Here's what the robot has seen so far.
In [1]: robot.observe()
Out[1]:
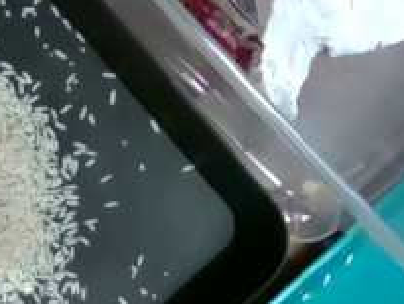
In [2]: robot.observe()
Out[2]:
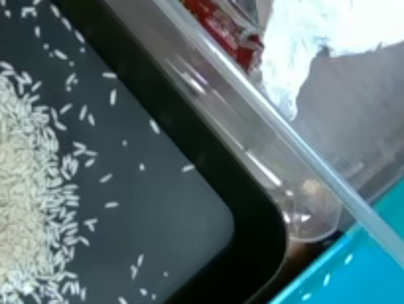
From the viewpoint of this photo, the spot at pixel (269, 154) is 332 millimetres away.
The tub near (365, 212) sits 289 millimetres from the camera.
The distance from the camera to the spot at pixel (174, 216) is 325 millimetres.
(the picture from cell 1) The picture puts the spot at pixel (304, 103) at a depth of 338 millimetres.
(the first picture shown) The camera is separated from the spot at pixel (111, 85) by 312 millimetres.
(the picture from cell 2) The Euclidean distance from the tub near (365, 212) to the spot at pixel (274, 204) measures 50 millimetres.
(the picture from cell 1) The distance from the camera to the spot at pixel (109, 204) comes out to 315 millimetres.
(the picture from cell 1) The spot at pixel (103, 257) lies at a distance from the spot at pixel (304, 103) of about 126 millimetres.
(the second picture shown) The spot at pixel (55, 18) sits 303 millimetres from the camera.
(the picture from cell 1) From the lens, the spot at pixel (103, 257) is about 315 millimetres away.
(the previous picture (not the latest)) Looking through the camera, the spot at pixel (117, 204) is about 316 millimetres away.
